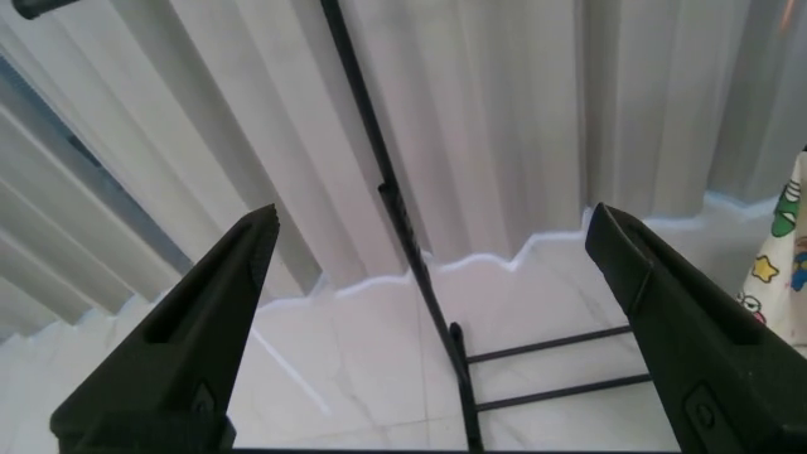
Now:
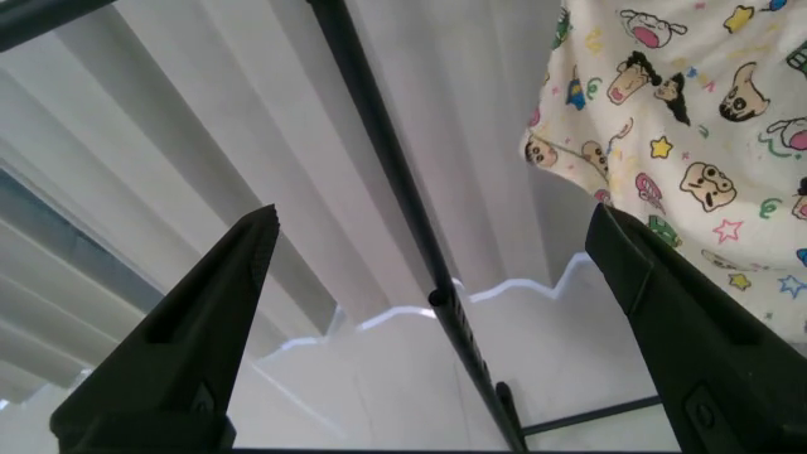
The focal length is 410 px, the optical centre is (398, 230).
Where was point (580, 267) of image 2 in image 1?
[538, 245]
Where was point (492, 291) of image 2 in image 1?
[458, 263]
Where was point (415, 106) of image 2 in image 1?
[395, 83]
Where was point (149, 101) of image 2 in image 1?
[183, 60]
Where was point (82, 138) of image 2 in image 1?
[126, 85]
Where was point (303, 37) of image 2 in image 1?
[309, 18]
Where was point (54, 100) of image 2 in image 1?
[109, 52]
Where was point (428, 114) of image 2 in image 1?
[405, 91]
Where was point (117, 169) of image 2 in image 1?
[150, 115]
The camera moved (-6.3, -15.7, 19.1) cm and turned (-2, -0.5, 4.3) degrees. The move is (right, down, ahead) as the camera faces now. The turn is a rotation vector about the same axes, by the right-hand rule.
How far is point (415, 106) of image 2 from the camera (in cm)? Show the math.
Match in image 1: (395, 83)
Lens distortion: small
Corrected for the turn = (395, 83) rotated by (2, 0.5, -4.3) degrees = (387, 67)
Disparity in y = 67 - 106 = -39 px
Pixels from centre = 67 - 230 = -163 px
Depth = (focal length × move down - pixels from centre × move ahead) / disparity = (410 × (-15.7) - (-163) × 19.1) / (-39) = (-6437 - (-3113.3)) / (-39) = -3323.7 / (-39) = 85.2 cm
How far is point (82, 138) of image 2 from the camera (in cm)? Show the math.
Match in image 1: (126, 85)
Lens distortion: small
Corrected for the turn = (126, 85) rotated by (2, 0.5, -4.3) degrees = (117, 91)
Disparity in y = 91 - 138 = -47 px
Pixels from centre = 91 - 230 = -139 px
Depth = (focal length × move down - pixels from centre × move ahead) / disparity = (410 × (-15.7) - (-139) × 19.1) / (-47) = (-6437 - (-2654.9)) / (-47) = -3782.1 / (-47) = 80.5 cm
